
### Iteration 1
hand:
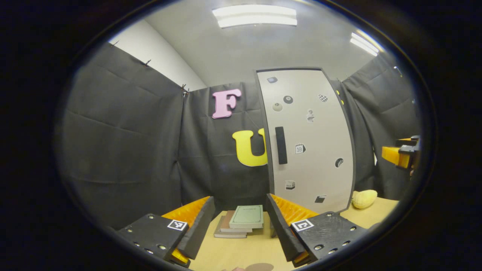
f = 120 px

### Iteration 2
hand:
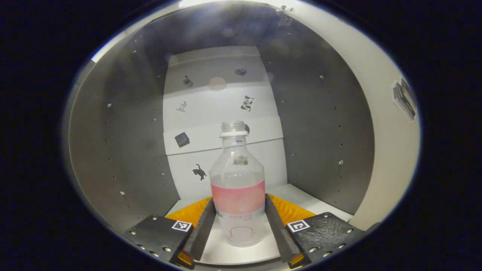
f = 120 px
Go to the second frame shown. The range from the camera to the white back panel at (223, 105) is 0.353 m.

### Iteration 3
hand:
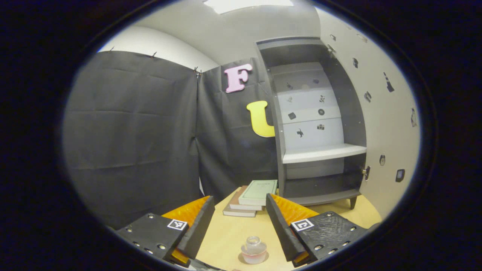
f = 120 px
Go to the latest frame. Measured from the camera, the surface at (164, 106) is 0.818 m away.

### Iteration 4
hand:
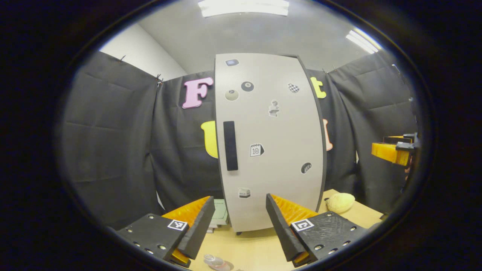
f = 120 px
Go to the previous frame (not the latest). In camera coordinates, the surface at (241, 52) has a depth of 1.959 m.
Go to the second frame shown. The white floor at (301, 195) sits 0.250 m from the camera.
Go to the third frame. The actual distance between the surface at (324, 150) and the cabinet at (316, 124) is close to 0.221 m.
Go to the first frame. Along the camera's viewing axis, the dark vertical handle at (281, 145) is 0.428 m out.
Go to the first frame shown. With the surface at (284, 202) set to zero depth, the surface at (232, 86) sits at 1.034 m.
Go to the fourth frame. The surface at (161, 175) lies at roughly 0.833 m from the camera.
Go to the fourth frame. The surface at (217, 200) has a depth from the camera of 0.722 m.
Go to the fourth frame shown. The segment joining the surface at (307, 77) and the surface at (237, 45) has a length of 2.002 m.
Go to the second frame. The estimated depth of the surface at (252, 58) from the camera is 0.383 m.
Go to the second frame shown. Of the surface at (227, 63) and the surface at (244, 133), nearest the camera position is the surface at (244, 133).
